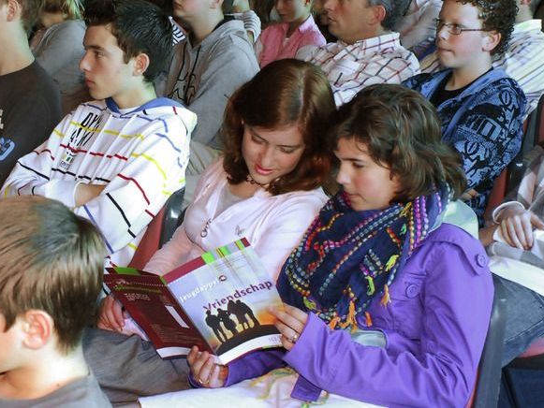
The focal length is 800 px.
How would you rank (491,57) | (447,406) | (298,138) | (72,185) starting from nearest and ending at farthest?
(447,406)
(298,138)
(72,185)
(491,57)

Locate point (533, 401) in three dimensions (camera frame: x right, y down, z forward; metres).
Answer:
(0.88, 0.67, 2.68)

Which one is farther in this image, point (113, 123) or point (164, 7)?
point (164, 7)

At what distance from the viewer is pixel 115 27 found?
245cm

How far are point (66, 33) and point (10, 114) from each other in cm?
120

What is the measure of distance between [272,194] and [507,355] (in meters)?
0.72

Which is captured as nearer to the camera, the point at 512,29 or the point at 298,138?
the point at 298,138

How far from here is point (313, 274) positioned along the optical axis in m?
1.71

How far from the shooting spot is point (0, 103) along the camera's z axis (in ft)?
9.27

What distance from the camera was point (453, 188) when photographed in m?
1.64

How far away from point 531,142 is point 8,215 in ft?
6.34

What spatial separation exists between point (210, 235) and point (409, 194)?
53cm

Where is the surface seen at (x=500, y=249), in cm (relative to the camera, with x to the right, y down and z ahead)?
(63, 12, 219)

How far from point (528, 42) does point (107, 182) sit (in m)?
1.59

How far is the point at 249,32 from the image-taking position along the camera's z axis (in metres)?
4.09

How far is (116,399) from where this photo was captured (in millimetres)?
1721

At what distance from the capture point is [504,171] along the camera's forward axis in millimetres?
2548

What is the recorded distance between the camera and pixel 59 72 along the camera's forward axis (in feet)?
12.6

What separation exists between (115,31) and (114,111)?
25 centimetres

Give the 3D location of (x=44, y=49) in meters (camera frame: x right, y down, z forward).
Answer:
(-1.10, -0.75, 3.91)

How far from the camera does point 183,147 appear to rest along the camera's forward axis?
2304mm

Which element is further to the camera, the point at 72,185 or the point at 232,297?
the point at 72,185

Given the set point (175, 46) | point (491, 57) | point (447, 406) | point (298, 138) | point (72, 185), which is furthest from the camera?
point (175, 46)
